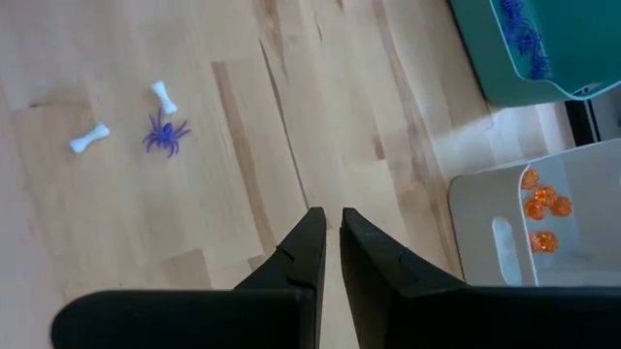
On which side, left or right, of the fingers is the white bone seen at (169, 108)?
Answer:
left
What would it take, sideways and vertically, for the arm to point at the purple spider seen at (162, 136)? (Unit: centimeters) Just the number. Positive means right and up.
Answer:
-11.7, 0.1
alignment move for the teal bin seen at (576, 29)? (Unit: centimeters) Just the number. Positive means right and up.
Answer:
28.2, 8.3
